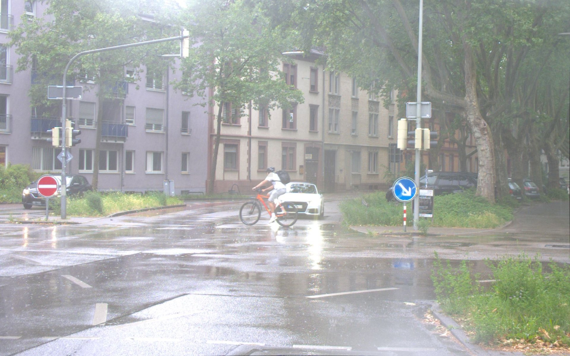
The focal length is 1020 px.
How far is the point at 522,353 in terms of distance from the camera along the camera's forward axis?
8595 millimetres

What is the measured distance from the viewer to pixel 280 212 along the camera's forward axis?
30.9 meters

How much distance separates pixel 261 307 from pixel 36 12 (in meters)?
49.7

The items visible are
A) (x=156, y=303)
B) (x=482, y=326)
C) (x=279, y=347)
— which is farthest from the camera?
(x=156, y=303)

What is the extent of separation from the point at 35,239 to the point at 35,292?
1505 millimetres

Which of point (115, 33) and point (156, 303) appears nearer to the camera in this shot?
point (156, 303)

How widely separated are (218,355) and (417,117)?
21719 mm

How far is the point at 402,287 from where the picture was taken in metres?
27.0

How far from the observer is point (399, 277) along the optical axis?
88.8 ft

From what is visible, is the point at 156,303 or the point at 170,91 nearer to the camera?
the point at 156,303

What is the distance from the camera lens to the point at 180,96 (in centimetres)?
6885

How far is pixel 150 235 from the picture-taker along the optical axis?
97.4 ft

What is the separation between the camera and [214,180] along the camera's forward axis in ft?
237

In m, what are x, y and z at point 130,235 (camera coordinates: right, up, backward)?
(-4.43, -1.78, -29.59)

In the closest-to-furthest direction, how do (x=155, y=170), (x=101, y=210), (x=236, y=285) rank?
(x=236, y=285), (x=101, y=210), (x=155, y=170)

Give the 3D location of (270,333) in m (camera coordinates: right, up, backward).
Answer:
(-0.12, -1.47, -9.50)

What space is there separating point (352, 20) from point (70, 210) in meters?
18.5

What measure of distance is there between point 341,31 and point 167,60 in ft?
42.8

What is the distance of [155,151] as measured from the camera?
66.8 metres

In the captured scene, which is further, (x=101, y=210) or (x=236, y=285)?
(x=101, y=210)

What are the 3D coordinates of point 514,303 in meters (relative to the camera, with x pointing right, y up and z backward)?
(2.38, -1.31, -10.45)

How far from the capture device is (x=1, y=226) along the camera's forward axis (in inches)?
1141

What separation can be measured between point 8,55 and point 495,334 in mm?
50706
